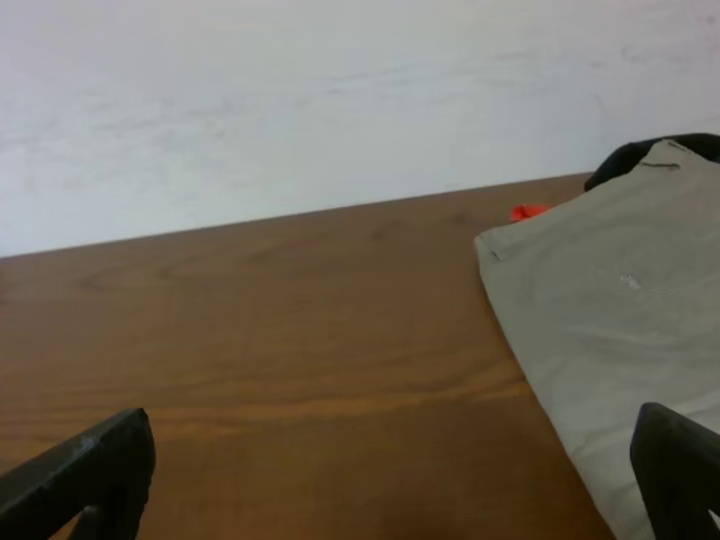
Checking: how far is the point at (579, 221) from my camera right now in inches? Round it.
The point at (579, 221) has a depth from the camera of 16 inches.
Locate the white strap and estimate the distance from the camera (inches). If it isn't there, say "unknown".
unknown
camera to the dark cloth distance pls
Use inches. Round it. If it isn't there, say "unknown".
In camera coordinates, the dark cloth has a depth of 18 inches.
